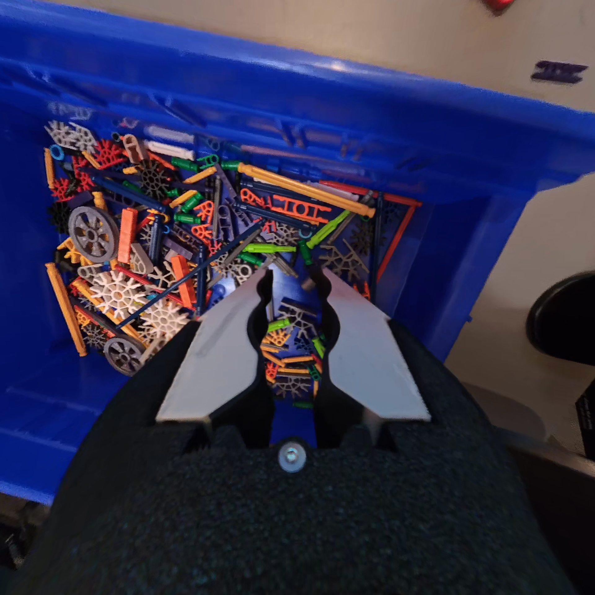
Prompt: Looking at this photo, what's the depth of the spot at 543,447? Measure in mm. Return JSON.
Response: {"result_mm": 107}

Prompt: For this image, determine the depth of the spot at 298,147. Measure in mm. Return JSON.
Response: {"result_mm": 109}

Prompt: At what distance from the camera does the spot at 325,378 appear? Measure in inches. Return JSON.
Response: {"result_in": 2.9}

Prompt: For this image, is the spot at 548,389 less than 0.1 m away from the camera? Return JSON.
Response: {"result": false}

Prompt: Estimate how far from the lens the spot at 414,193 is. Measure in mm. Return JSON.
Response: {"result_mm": 140}

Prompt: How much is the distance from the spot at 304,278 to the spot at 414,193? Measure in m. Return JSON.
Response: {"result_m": 0.085}

